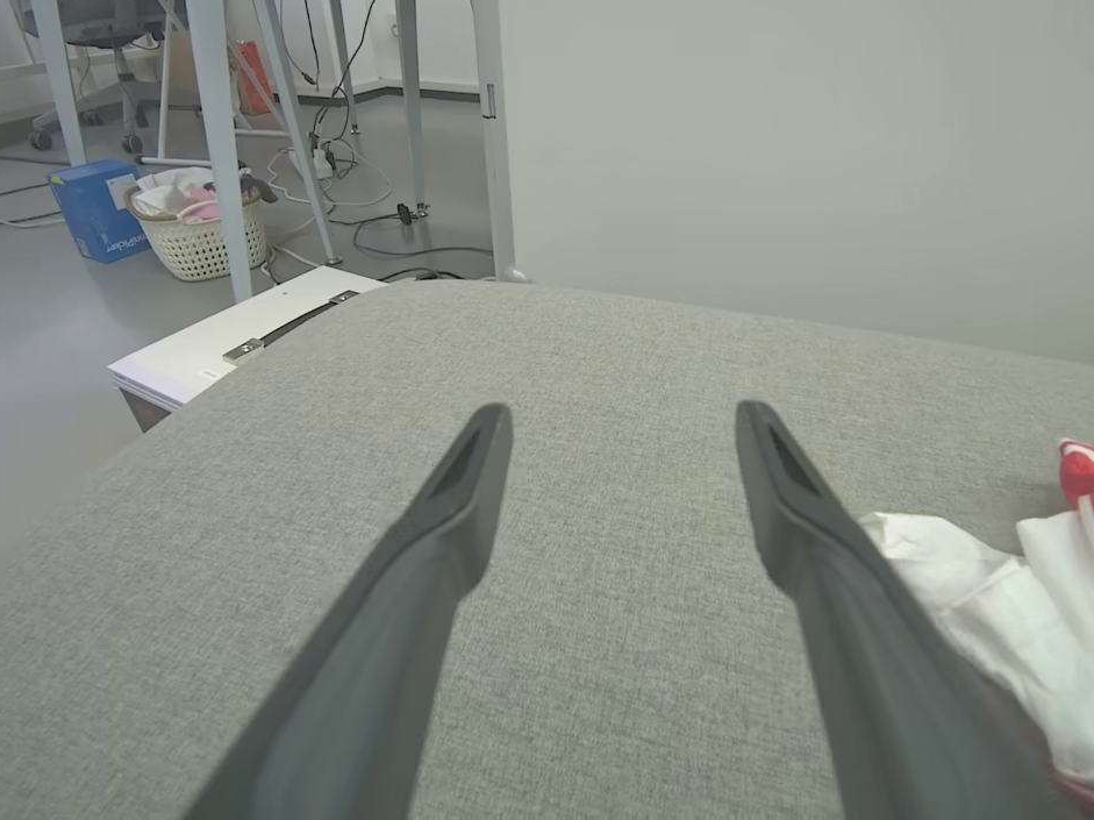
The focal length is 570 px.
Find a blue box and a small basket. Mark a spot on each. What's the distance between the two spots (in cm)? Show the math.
Blue box: at (92, 184), depth: about 119.8 cm
Small basket: at (185, 242), depth: about 114.2 cm
Gap across the image: about 29.9 cm
Depth gap = 119.8 - 114.2 = 5.6 cm
Straight-line distance = sqrt(gap across the image^2 + depth gap^2) = sqrt(29.9^2 + 5.6^2) = 30.4 cm
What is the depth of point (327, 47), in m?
2.405
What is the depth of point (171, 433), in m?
0.299
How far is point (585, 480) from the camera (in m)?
0.253
